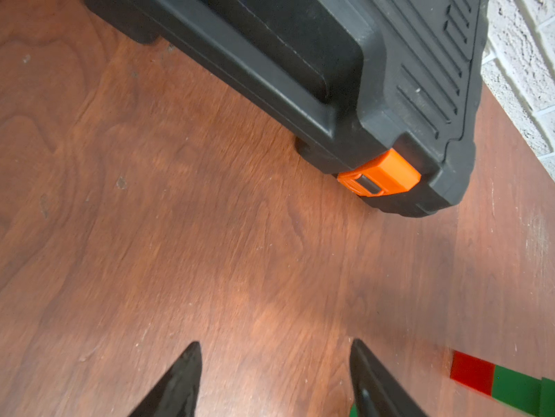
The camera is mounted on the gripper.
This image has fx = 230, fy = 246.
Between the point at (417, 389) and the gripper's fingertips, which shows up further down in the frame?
In the frame, the point at (417, 389) appears further down.
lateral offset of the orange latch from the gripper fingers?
Estimate: 3.1 inches right.
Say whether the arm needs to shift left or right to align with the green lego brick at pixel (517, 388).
The answer is right.
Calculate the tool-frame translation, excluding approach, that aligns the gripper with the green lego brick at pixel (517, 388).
Go 9.4 inches right and 6.3 inches down.
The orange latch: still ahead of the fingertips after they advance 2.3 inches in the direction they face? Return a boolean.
true
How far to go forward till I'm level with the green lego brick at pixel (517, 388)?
2.8 inches or so.
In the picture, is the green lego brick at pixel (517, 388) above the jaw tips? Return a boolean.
False.
